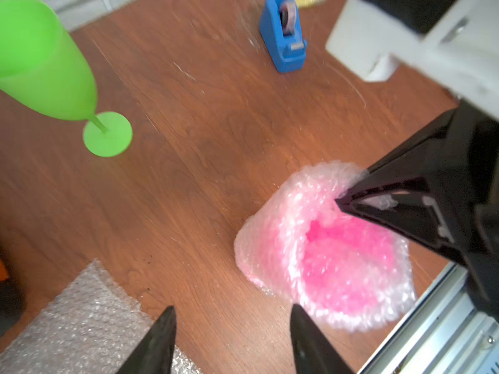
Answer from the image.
**Question:** Which is more near to the fingers, the green goblet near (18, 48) or the blue tape dispenser?
**Answer:** The green goblet

**Question:** How far laterally do the gripper fingers have to travel to be aligned with the bubble wrap near (86, 331) (cm)?
**Answer:** 19.7 cm left

**Question:** In the approach direction, what's the distance between the fingertips and the bubble wrap near (86, 331) (cm)?
**Answer:** ~10.8 cm

